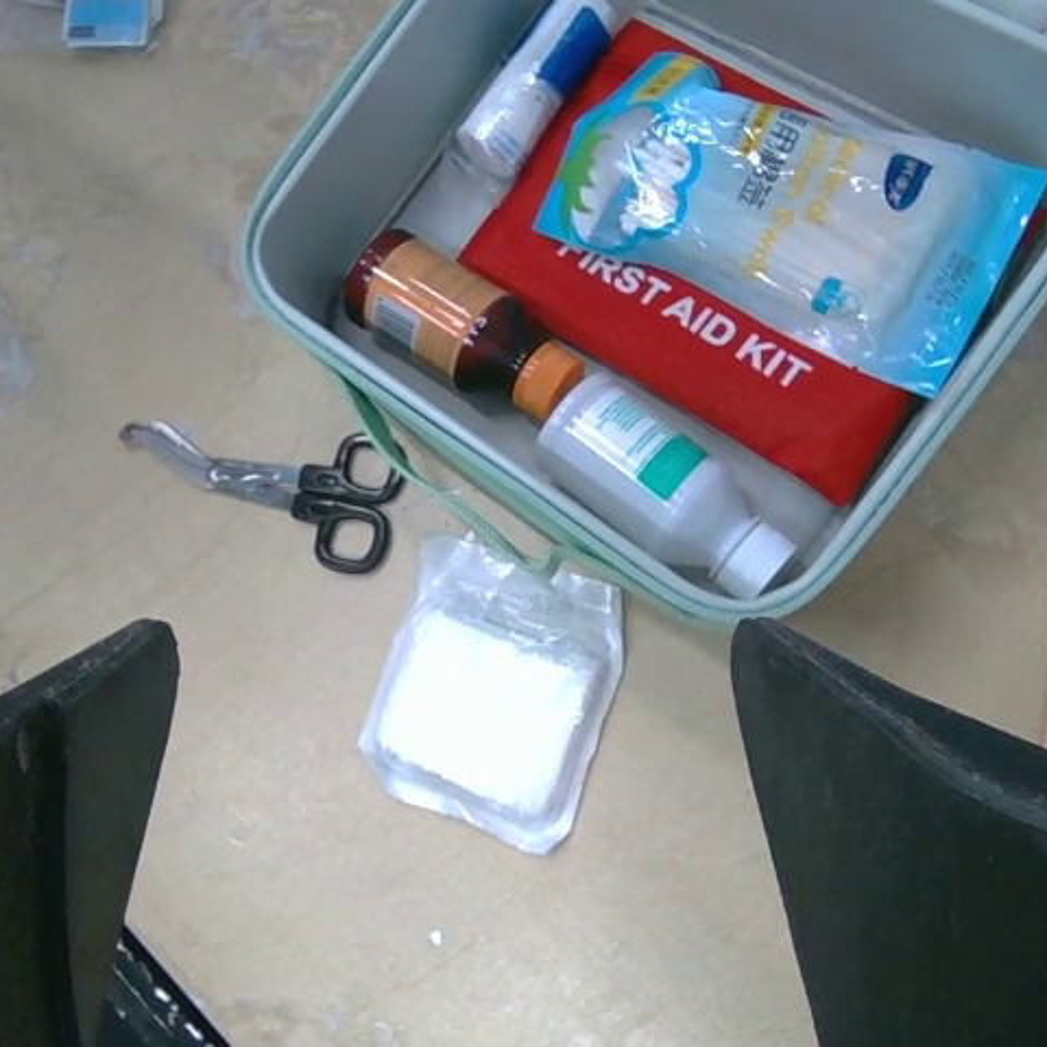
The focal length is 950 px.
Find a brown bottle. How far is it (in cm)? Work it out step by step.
Pixel: (435, 310)
Edge pixels: (356, 262), (566, 392)
Size in pixels = sqrt((566 - 356)**2 + (392 - 262)**2) = 247 px
Physical size ~ 10.1 cm
Distance = focal length * physical size / size in pixels = 950 * 10.1 / 247 = 38.8 cm
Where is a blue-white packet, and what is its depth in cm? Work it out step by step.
Pixel: (847, 227)
Edge pixels: (588, 115), (995, 289)
Size in pixels = sqrt((995 - 588)**2 + (289 - 115)**2) = 443 px
Physical size ~ 17.0 cm
Distance = focal length * physical size / size in pixels = 950 * 17.0 / 443 = 36.5 cm
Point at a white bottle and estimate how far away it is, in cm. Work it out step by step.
Pixel: (544, 88)
Edge pixels: (509, 58), (566, 99)
Size in pixels = sqrt((566 - 509)**2 + (99 - 58)**2) = 70 px
Physical size ~ 2.9 cm
Distance = focal length * physical size / size in pixels = 950 * 2.9 / 70 = 39.4 cm
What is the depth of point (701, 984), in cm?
36.0
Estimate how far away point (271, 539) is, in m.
0.432
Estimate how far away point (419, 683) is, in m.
0.390
